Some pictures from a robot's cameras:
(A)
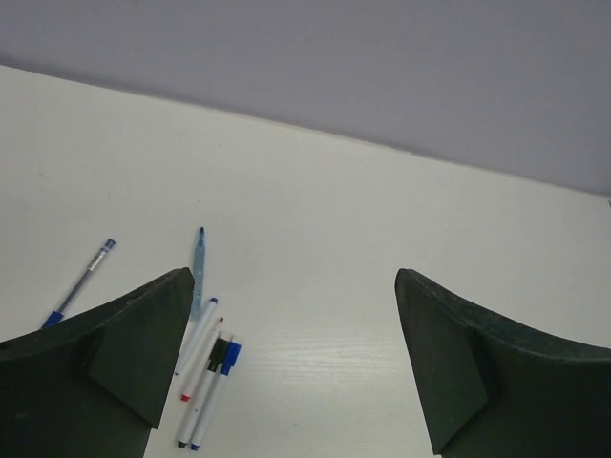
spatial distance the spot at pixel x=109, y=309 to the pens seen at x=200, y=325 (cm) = 31
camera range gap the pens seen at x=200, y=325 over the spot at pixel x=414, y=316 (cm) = 26
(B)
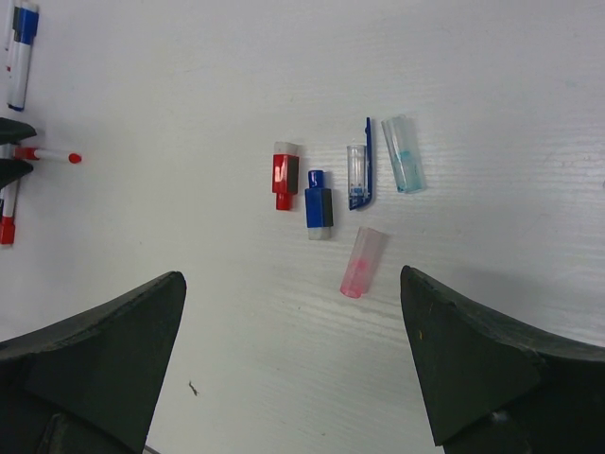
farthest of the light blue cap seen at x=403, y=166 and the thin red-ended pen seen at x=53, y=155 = thin red-ended pen
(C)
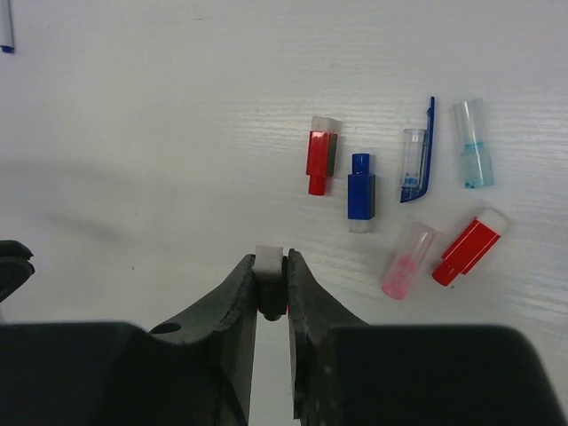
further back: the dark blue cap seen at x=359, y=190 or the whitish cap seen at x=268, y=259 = dark blue cap
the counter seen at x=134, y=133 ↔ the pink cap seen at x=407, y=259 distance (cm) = 21
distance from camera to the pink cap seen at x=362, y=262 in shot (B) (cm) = 20
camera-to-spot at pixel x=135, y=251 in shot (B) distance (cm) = 31
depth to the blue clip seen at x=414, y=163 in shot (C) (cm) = 16
